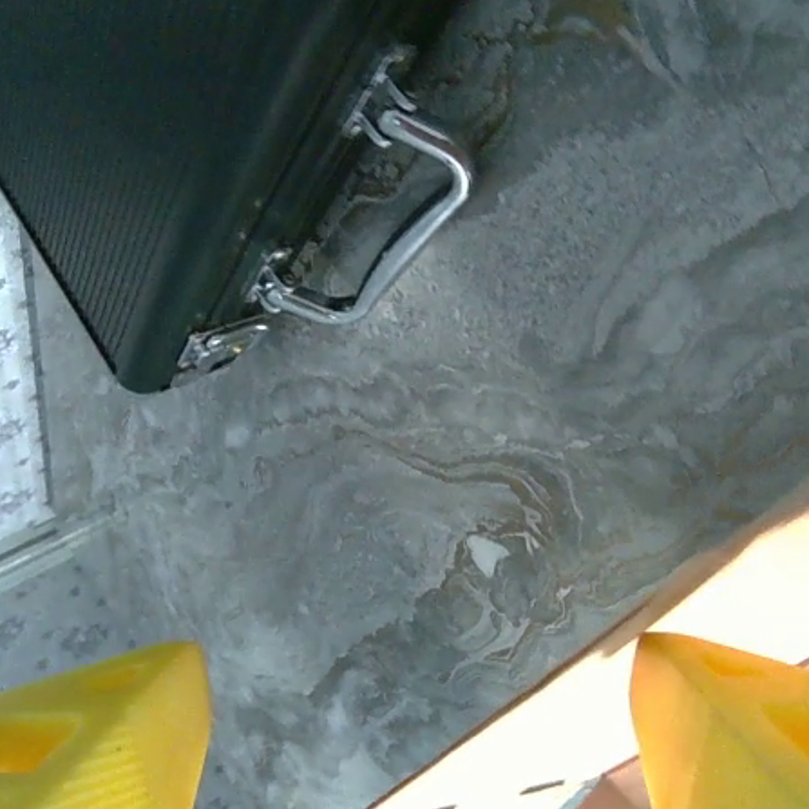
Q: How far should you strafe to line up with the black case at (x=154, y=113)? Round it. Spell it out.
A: Left eight centimetres
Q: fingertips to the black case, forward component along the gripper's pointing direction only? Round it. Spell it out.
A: Seventeen centimetres
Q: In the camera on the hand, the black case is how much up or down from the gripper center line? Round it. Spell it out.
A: Up six centimetres
